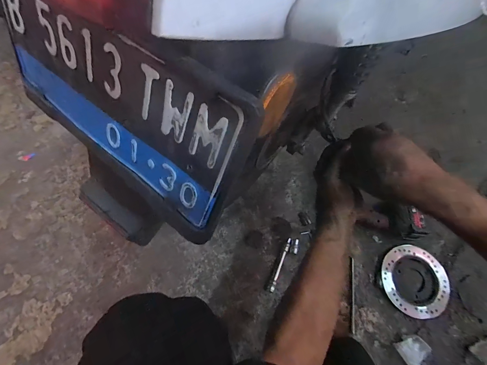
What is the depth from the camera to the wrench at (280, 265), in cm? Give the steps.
Edges: (290, 237), (269, 291)
Physical size across the line of sight ≈ 15.0 cm
Size in pixels = √((290 − 269)² + (291 − 237)²) = 58 px
Focal length ≈ 260 px
Depth = focal length × physical size ÷ size in pixels = 260 × 15.0 ÷ 58 = 67.2 cm
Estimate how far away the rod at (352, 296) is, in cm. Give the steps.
Edges: (352, 257), (351, 334)
Physical size across the line of sight ≈ 19.0 cm
Size in pixels = √((352 − 351)² + (334 − 257)²) = 77 px
Depth = focal length × physical size ÷ size in pixels = 260 × 19.0 ÷ 77 = 64.2 cm
